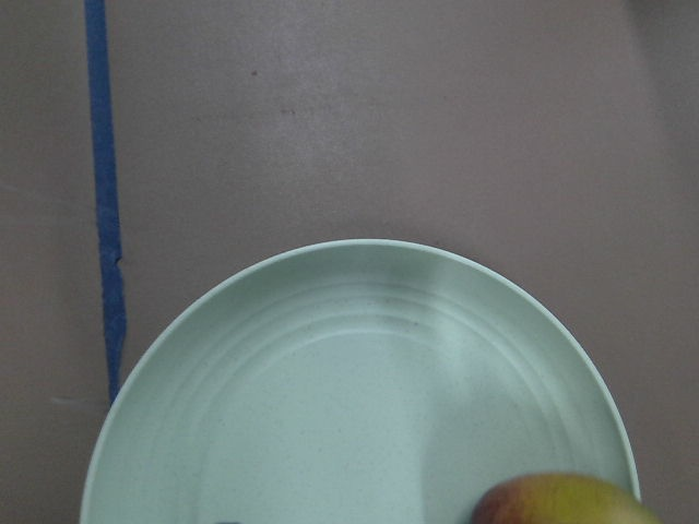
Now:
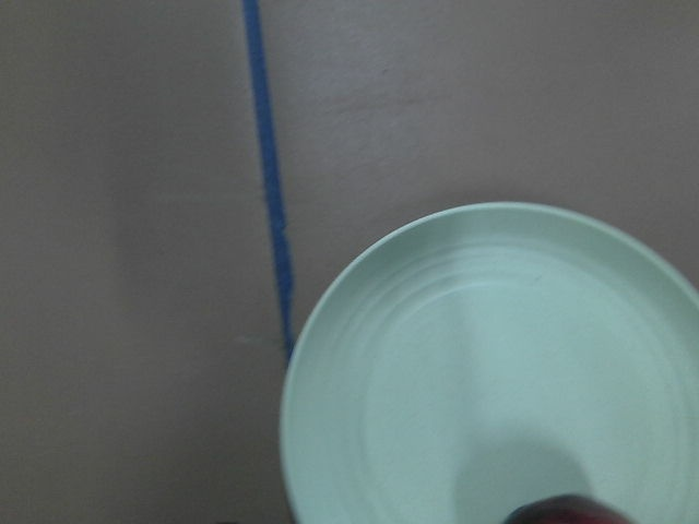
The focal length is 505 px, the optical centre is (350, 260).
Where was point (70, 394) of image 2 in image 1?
out of view
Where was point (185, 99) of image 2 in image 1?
out of view
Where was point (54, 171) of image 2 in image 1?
out of view
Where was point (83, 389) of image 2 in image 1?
out of view
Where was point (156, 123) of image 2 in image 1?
out of view
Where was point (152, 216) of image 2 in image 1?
out of view
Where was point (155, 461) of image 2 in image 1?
out of view
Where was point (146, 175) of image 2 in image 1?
out of view
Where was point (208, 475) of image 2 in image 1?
out of view
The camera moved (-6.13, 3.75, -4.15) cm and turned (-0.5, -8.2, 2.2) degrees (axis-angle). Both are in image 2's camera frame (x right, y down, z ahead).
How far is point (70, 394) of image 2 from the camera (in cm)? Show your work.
Same point in image 1: out of view, so can't triangulate
Depth ≈ 27.8 cm
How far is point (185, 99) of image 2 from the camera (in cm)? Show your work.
Same point in image 1: out of view, so can't triangulate
Depth ≈ 30.2 cm
